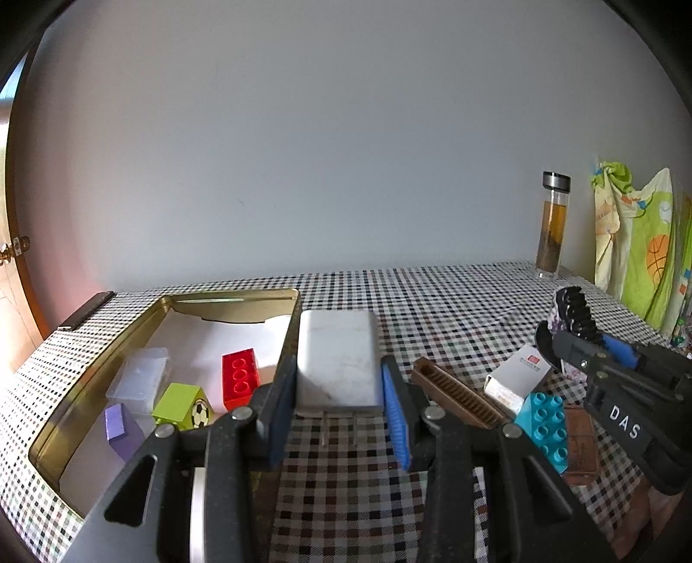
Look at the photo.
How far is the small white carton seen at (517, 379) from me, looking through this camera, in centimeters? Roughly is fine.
In camera coordinates, the small white carton seen at (517, 379) has a depth of 17 centimeters.

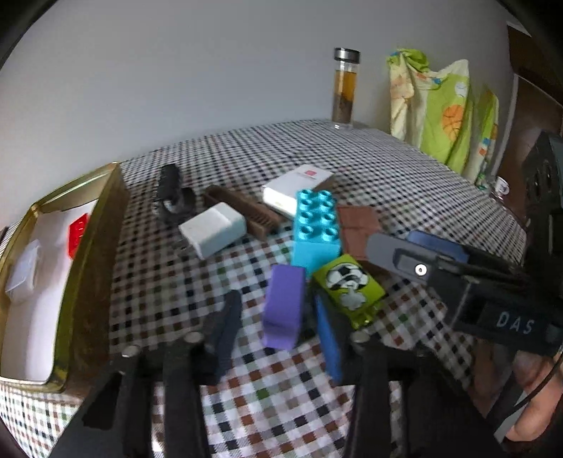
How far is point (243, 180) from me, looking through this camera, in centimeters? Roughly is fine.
In camera coordinates, point (243, 180) has a depth of 26 centimeters.

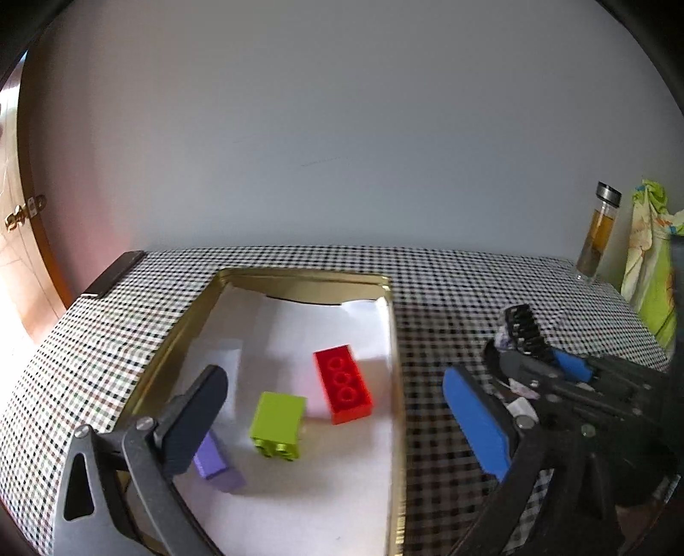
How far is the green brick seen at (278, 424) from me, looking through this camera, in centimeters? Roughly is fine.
In camera coordinates, the green brick seen at (278, 424) has a depth of 15 centimeters.

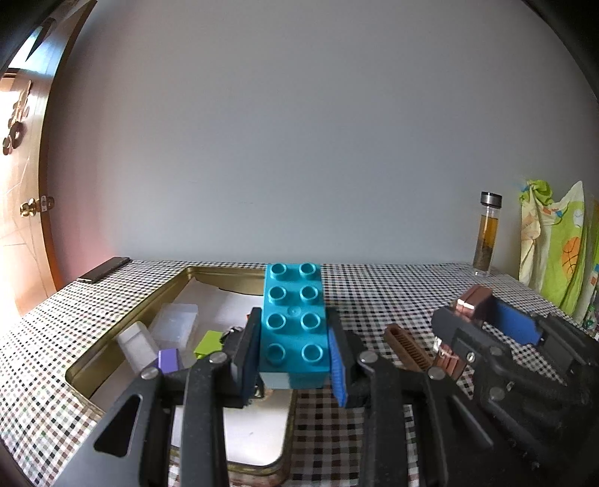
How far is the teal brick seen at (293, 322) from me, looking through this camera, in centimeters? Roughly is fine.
In camera coordinates, the teal brick seen at (293, 322) has a depth of 10 centimeters.

